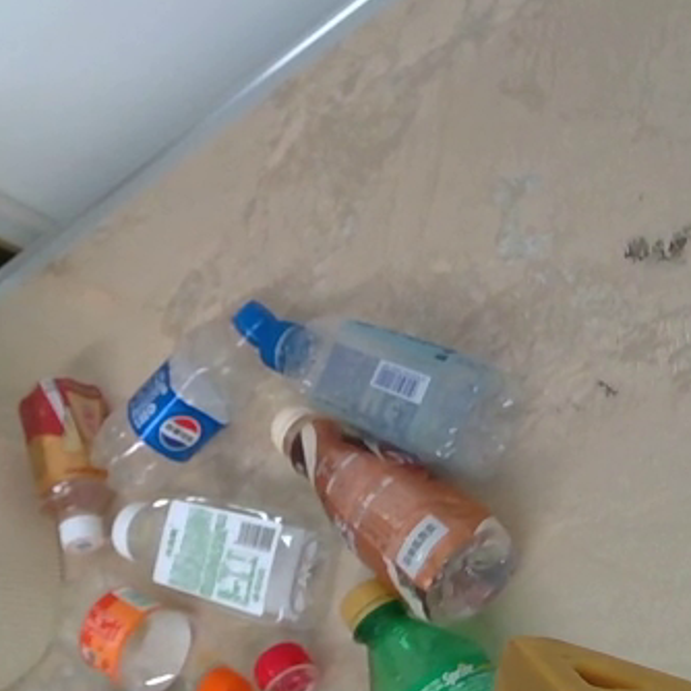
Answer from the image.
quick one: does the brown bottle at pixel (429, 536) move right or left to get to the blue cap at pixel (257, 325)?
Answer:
left
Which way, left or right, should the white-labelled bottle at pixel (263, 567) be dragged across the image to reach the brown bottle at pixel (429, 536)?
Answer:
right
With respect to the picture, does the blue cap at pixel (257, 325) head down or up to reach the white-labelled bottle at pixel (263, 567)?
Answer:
down
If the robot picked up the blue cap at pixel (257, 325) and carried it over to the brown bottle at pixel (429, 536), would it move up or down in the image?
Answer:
down
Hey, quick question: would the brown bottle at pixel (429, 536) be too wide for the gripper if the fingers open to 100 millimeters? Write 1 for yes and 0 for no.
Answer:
0
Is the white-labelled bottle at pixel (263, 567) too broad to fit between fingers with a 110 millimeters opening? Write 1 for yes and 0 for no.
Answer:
0
